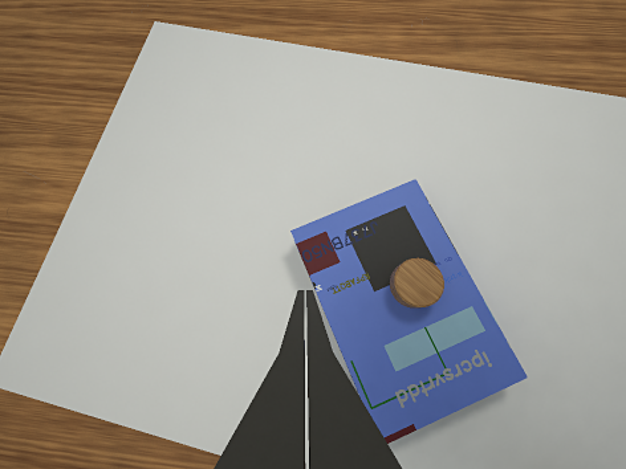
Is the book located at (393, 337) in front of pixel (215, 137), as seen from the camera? Yes
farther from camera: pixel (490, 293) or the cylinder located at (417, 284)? Pixel (490, 293)
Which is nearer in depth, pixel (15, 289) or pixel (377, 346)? Pixel (377, 346)
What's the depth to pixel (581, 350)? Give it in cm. 27.1cm
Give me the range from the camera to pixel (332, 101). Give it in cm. 34.2cm
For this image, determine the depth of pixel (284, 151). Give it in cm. 32.8cm
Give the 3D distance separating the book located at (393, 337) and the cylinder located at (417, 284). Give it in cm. 4.7cm
